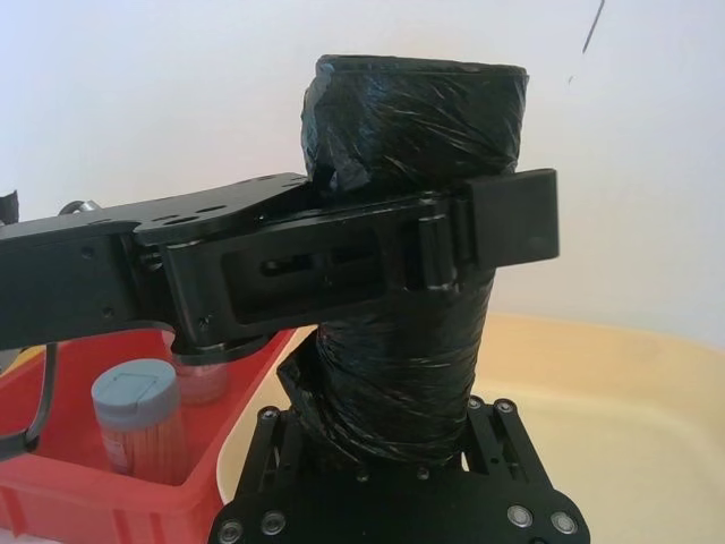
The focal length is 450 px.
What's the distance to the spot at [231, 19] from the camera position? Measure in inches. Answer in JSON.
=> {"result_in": 16.4}
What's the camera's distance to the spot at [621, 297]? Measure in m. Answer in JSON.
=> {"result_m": 0.449}
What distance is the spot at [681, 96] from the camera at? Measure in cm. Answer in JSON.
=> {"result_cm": 37.6}
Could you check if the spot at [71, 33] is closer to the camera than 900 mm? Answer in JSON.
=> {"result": true}
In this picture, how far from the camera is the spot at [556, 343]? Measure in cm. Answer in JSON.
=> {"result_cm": 40.9}
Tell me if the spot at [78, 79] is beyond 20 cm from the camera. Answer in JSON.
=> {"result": true}
